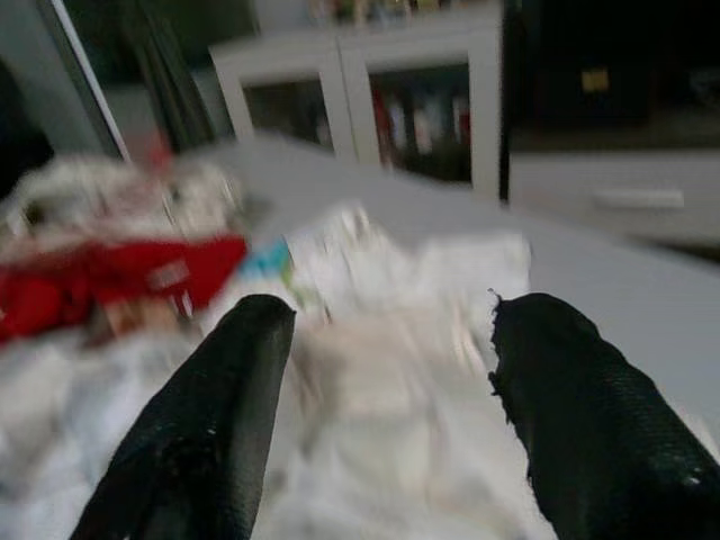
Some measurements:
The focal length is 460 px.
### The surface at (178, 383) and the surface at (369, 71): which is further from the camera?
surface at (369, 71)

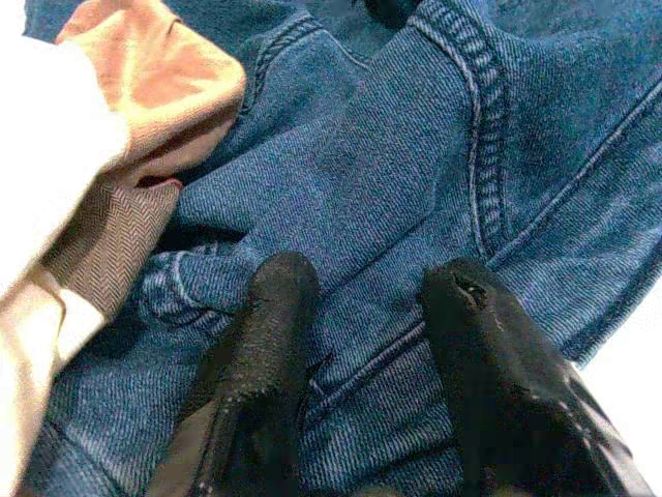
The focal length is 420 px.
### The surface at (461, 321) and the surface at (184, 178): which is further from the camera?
surface at (184, 178)

